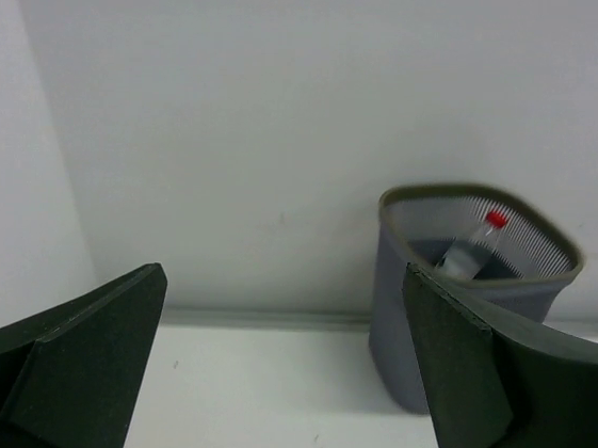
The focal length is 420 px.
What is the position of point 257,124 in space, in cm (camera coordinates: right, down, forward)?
(-6.7, -16.1, 67.3)

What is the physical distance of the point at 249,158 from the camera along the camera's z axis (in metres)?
0.71

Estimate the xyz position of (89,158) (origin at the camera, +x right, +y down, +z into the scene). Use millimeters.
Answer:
(-359, -112, 709)

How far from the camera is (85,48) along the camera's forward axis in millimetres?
611

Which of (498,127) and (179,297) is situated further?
(179,297)

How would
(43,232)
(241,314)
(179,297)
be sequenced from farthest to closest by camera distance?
(179,297), (241,314), (43,232)

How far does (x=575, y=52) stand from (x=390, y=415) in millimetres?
617

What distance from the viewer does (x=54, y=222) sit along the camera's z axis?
0.70m

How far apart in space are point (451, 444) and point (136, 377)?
9.0cm

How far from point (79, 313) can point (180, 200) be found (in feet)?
2.23

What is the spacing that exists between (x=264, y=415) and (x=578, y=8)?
29.57 inches

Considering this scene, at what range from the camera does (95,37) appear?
604mm

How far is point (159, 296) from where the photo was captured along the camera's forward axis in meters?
0.15

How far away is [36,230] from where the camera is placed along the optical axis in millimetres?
660

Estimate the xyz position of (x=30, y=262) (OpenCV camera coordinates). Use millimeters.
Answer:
(-419, 61, 646)

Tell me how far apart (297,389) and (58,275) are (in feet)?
1.50

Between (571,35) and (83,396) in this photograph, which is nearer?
(83,396)

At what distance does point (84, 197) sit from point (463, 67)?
2.211 ft

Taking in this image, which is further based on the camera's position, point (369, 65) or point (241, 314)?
point (241, 314)

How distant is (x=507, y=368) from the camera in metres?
0.07

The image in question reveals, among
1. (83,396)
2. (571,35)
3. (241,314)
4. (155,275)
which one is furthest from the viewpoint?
(241,314)

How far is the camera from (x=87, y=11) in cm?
58.4

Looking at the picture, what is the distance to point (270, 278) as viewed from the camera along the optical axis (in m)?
0.85
